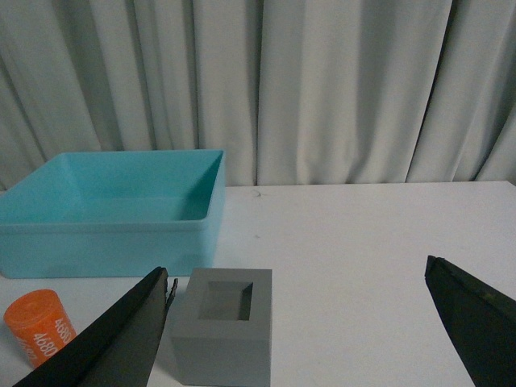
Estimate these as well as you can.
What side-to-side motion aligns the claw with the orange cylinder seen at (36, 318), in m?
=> left: 0.222
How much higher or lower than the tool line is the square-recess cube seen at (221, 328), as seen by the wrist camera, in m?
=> down: 0.180
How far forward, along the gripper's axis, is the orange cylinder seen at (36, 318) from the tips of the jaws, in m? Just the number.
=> 0.130
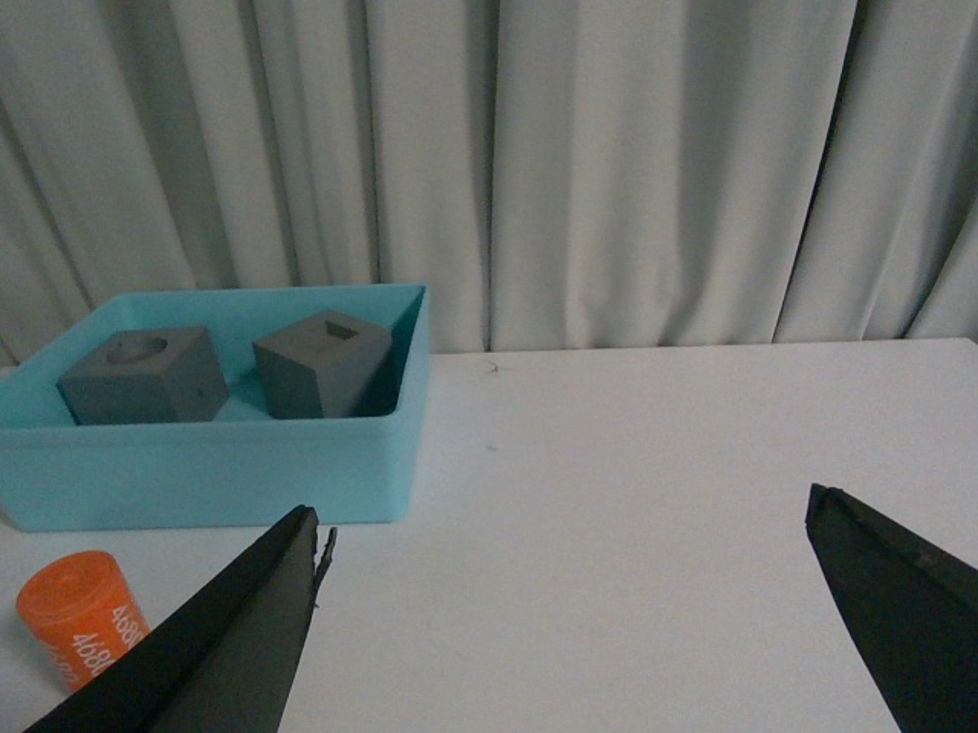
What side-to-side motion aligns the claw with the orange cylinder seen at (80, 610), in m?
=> left: 0.218
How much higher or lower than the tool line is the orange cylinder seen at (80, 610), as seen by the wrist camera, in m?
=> down: 0.190
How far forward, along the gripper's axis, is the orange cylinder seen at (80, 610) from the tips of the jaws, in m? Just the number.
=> 0.130
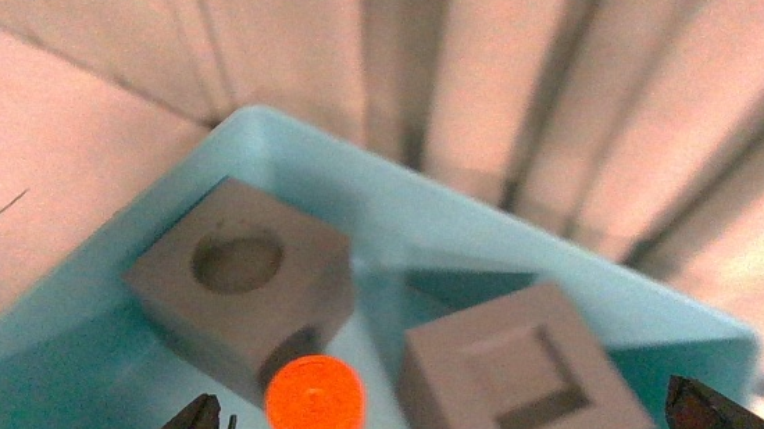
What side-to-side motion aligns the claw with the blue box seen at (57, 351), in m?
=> left: 0.179
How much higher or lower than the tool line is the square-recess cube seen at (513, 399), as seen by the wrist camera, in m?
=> down: 0.116
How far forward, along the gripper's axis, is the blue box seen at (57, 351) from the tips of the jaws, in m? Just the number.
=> 0.157
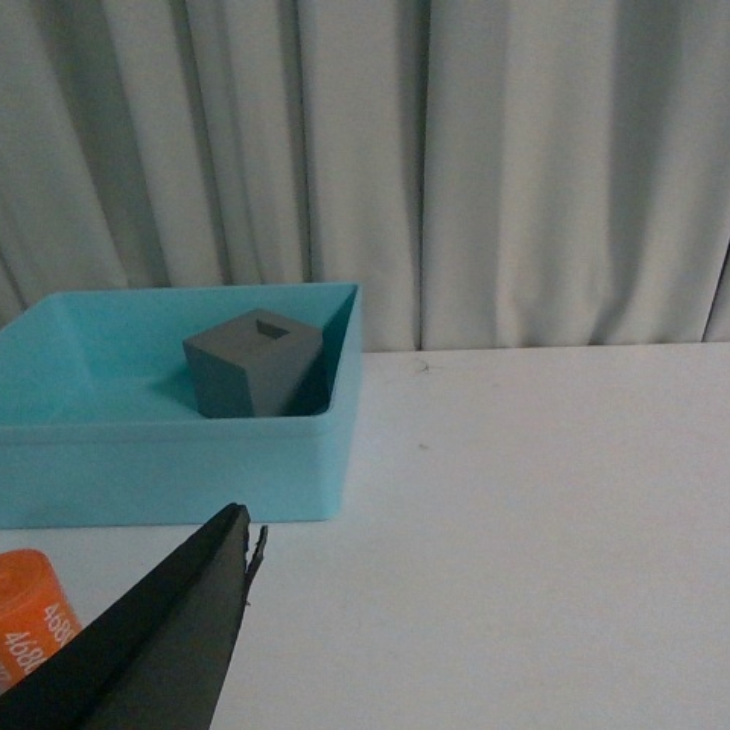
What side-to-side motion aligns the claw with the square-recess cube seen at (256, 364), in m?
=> left: 0.146
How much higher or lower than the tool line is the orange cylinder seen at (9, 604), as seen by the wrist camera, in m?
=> down: 0.188
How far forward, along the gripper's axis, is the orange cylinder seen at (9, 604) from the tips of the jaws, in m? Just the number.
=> 0.130
